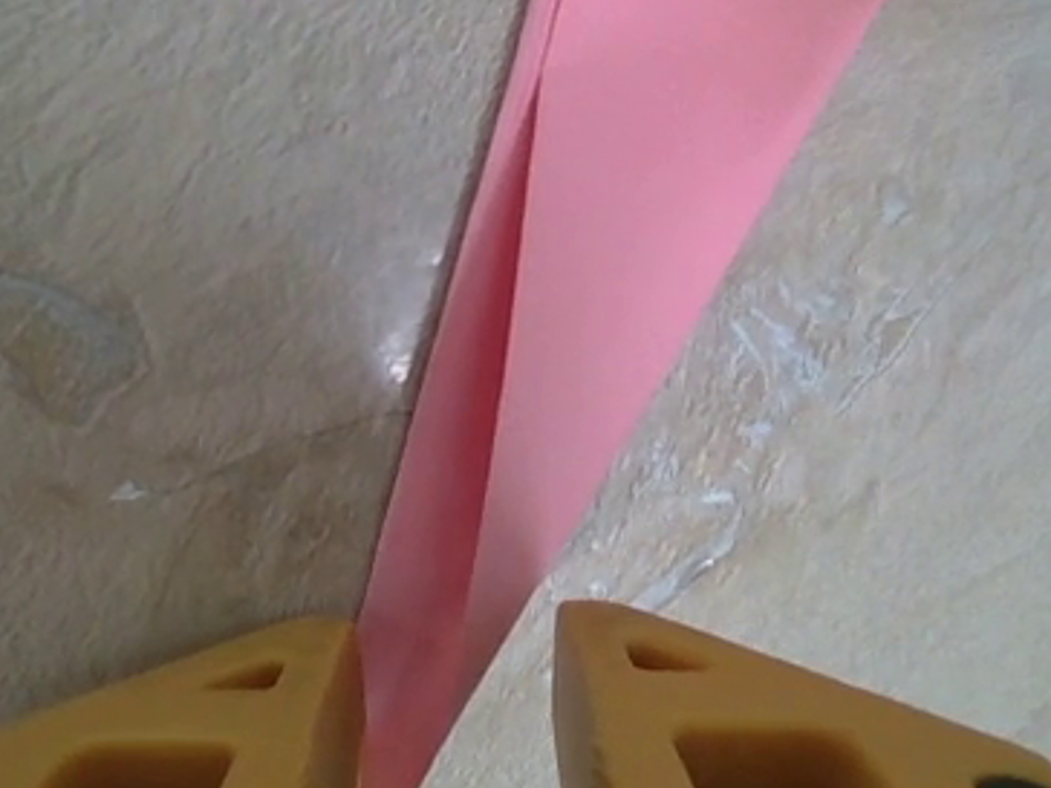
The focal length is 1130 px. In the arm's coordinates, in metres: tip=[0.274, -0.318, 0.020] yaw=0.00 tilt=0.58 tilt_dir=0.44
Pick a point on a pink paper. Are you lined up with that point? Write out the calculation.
Pink paper: pixel (694, 21)
Going straight down, the gripper lands at: (424, 633)
Error right in the picture: about 0.025 m
Error up in the picture: about 0.052 m
Picture right, in the arm's axes = (cos(yaw), sin(yaw)) = (cos(0.00), sin(0.00)) = (1.000, 0.000)
Picture up, in the arm's axes = (-sin(yaw), cos(yaw)) = (0.000, 1.000)
Move = error right * picture right + error up * picture up = 0.025 * (1.000, 0.000) + 0.052 * (0.000, 1.000) = (0.025, 0.052) m
Goal = tip + move = (0.274, -0.318) + (0.025, 0.052) = (0.299, -0.266) m
Distance to move = sqrt(0.025^2 + 0.052^2) = 0.058 m
Lined up (within 0.02 m)? 0.058 >= 0.02, so no
